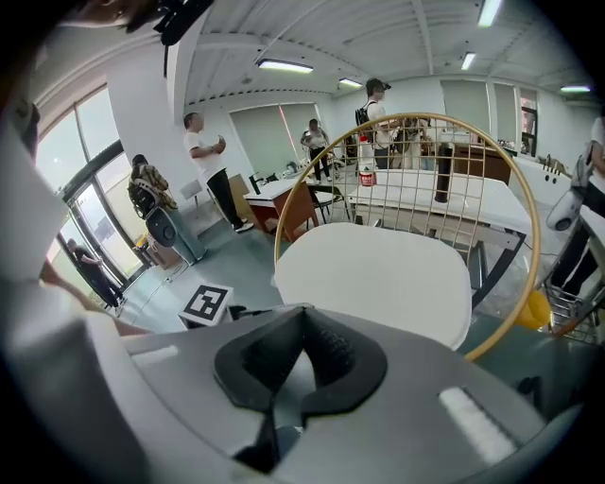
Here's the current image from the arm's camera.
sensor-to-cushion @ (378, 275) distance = 0.258 m.
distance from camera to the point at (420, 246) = 0.268 m.
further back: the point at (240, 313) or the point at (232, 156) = The point at (232, 156).
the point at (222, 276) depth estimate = 1.234 m.
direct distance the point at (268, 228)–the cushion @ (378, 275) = 1.590 m.
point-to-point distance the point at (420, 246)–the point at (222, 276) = 1.464 m.
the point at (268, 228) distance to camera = 1.718 m.
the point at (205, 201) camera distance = 2.580 m.
